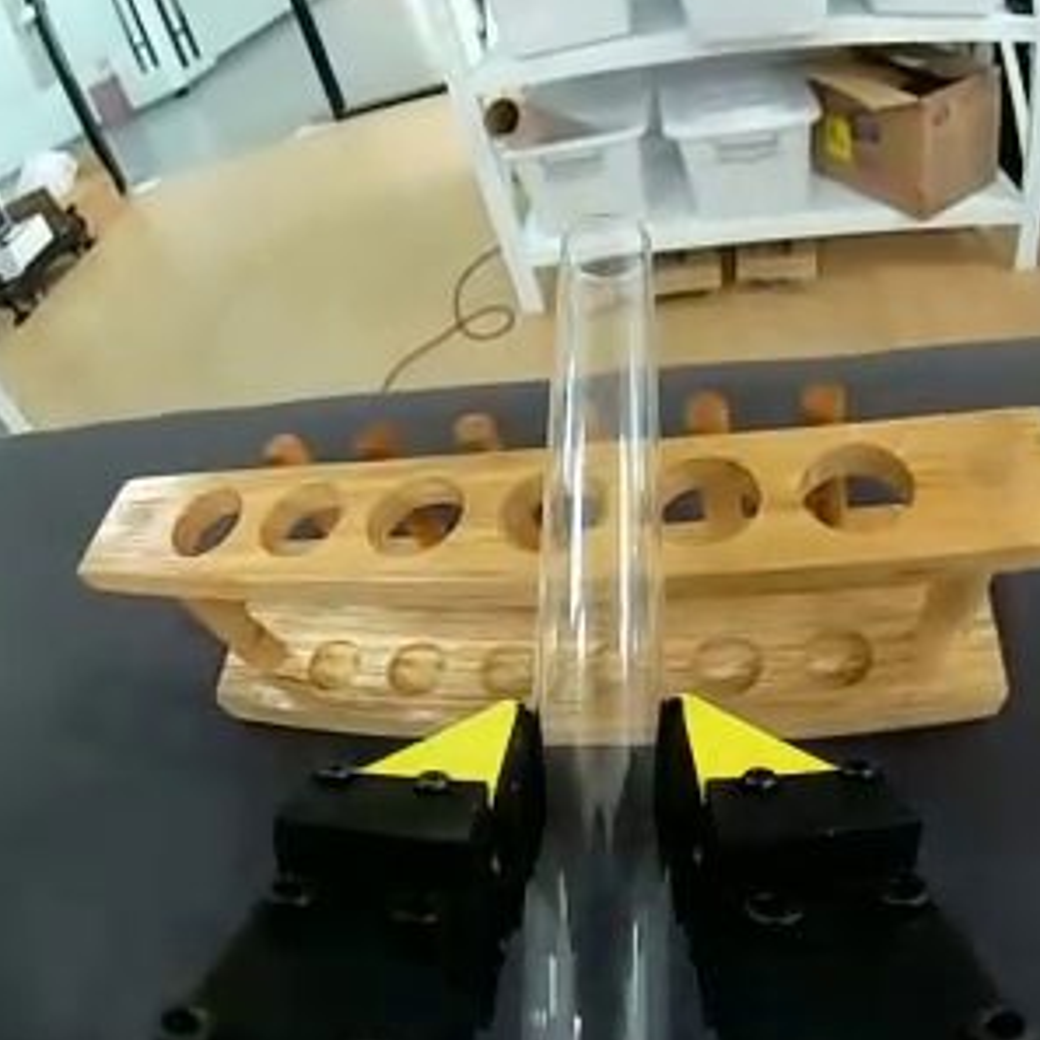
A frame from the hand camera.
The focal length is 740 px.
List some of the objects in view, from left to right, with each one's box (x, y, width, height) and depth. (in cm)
- white plastic storage bin: [501, 77, 150, 154], 142.1 cm
- white metal shelf: [522, 165, 504, 101], 148.0 cm
- white plastic storage bin: [658, 67, 161, 150], 131.8 cm
- brown cardboard box: [805, 49, 196, 168], 122.4 cm

